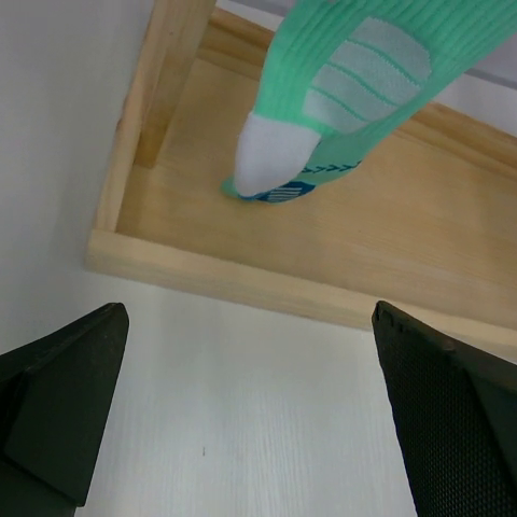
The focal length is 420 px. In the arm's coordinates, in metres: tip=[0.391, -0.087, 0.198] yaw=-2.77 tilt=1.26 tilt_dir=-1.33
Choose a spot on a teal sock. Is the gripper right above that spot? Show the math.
Teal sock: at (352, 67)
Spot straight below the gripper: (158, 367)
Error right in the image: about 0.036 m
Error up in the image: about 0.099 m
Image right, in the arm's axes = (cos(yaw), sin(yaw)) = (cos(-2.77), sin(-2.77)) = (-0.932, -0.363)
Image up, in the arm's axes = (-sin(yaw), cos(yaw)) = (0.363, -0.932)
Move = error right * image right + error up * image up = 0.036 * (-0.932, -0.363) + 0.099 * (0.363, -0.932) = (0.002, -0.105) m
Target = tip + move = (0.391, -0.087) + (0.002, -0.105) = (0.393, -0.192) m
Length of the move = sqrt(0.002^2 + (-0.105)^2) = 0.105 m
Lined up (within 0.02 m)? 0.105 >= 0.02, so no
